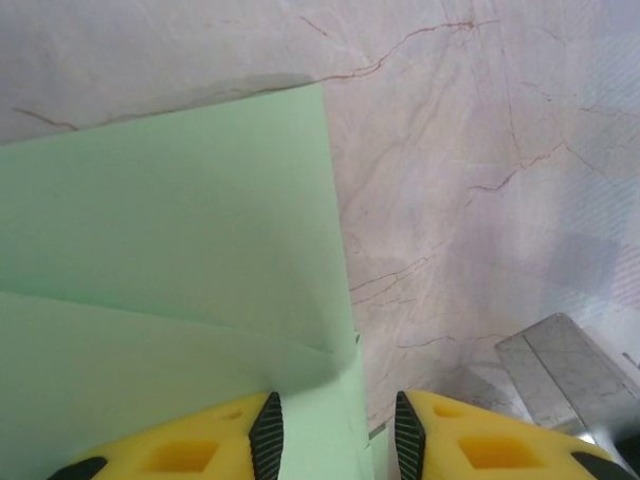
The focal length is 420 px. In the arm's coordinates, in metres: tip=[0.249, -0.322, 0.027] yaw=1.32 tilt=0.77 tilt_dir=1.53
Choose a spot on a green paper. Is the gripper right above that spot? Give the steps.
Green paper: at (160, 234)
Going straight down, the gripper lands at: (305, 391)
Error right in the picture ≈ -0.029 m
Error up in the picture ≈ 0.045 m
Picture right, in the arm's axes = (cos(yaw), sin(yaw)) = (cos(1.32), sin(1.32)) = (0.248, 0.969)
Picture up, in the arm's axes = (-sin(yaw), cos(yaw)) = (-0.969, 0.248)
Move = error right * picture right + error up * picture up = -0.029 * (0.248, 0.969) + 0.045 * (-0.969, 0.248) = (-0.051, -0.017) m
Target = tip + move = (0.249, -0.322) + (-0.051, -0.017) = (0.198, -0.339) m
Distance to move = sqrt((-0.051)^2 + (-0.017)^2) = 0.054 m
Lined up (within 0.02 m)? 0.054 >= 0.02, so no
